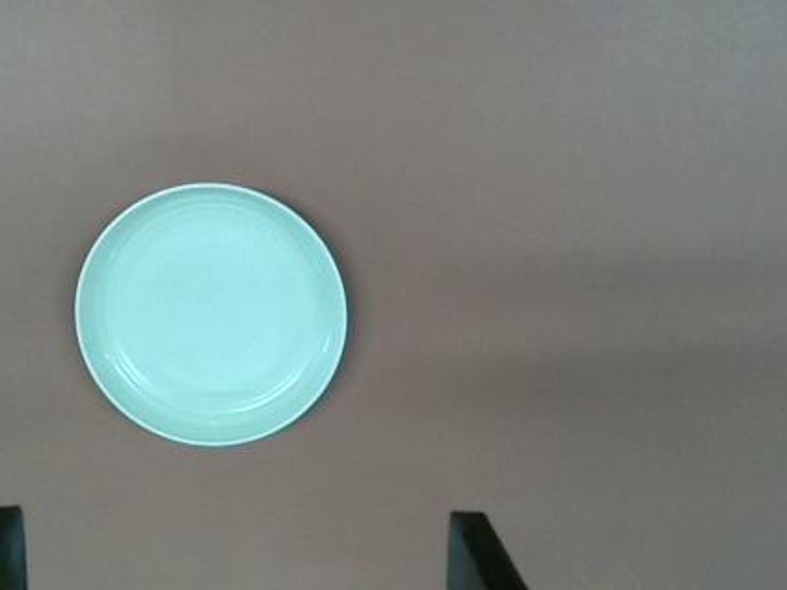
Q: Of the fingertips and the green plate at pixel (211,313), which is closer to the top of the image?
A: The green plate at pixel (211,313)
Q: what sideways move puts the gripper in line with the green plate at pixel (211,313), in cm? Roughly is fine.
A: Left 5cm
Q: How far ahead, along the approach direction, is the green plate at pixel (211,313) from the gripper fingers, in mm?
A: 382mm
